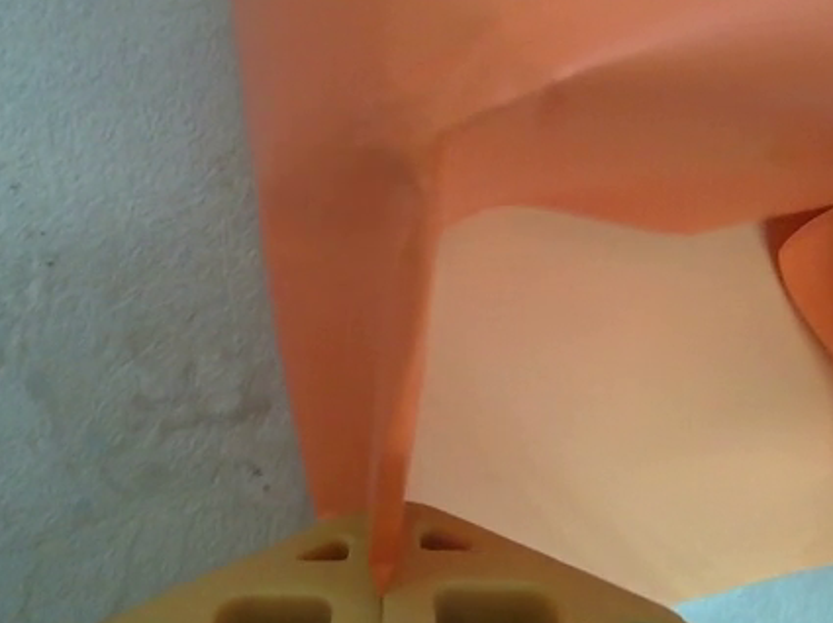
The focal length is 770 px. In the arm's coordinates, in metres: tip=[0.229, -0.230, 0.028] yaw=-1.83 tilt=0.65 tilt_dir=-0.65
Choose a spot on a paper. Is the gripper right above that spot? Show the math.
Paper: pixel (347, 308)
Going straight down, the gripper lands at: (355, 521)
Gap right in the picture ≈ -0.003 m
Gap up in the picture ≈ 0.029 m
Picture right, in the arm's axes = (cos(yaw), sin(yaw)) = (cos(-1.83), sin(-1.83)) = (-0.256, -0.967)
Picture up, in the arm's axes = (-sin(yaw), cos(yaw)) = (0.967, -0.256)
Move = gap right · picture right + gap up · picture up = -0.003 · (-0.256, -0.967) + 0.029 · (0.967, -0.256) = (0.029, -0.005) m
Target = tip + move = (0.229, -0.230) + (0.029, -0.005) = (0.258, -0.235) m
Distance to move = √(0.029² + (-0.005)²) = 0.029 m
Lined up (within 0.02 m)? 0.029 ≥ 0.02, so no
